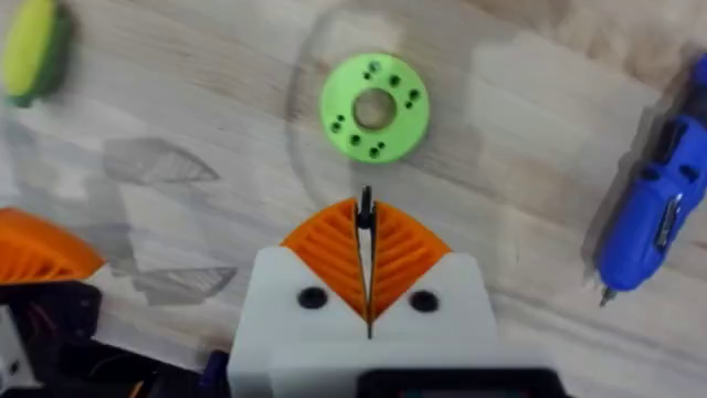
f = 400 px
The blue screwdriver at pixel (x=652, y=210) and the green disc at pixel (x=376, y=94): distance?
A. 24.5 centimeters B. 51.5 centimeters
A

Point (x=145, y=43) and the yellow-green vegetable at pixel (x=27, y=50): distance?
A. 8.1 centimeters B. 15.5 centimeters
A

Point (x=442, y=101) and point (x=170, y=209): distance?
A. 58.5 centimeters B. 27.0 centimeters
B

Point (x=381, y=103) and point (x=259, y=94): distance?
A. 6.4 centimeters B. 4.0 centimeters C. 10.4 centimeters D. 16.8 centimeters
C

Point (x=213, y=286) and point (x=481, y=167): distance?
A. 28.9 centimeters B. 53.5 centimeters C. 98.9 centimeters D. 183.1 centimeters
A

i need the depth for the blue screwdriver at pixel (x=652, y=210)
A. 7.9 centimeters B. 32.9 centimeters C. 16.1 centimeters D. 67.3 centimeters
B

